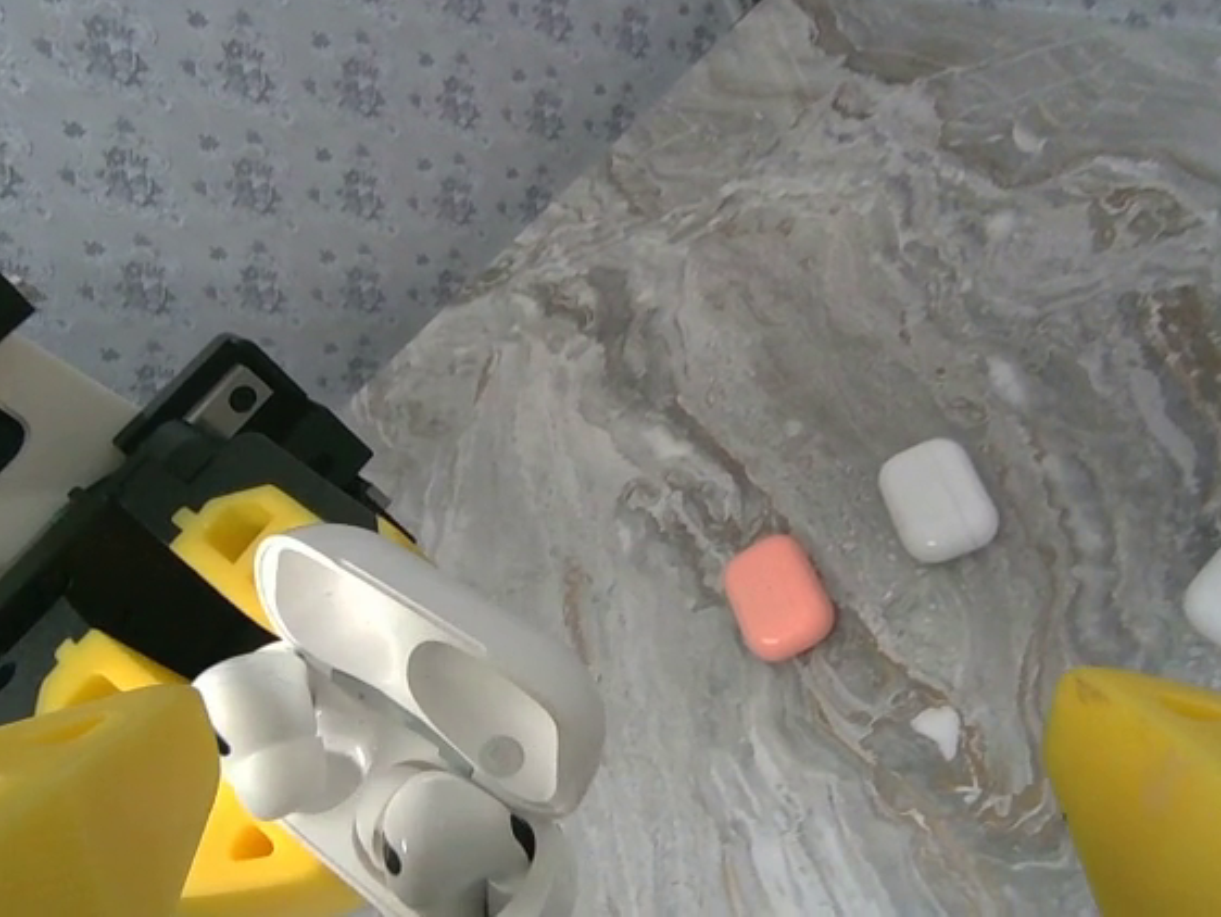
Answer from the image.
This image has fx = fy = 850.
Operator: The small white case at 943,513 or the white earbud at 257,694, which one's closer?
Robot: the white earbud
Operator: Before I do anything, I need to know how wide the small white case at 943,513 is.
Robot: 1.7in
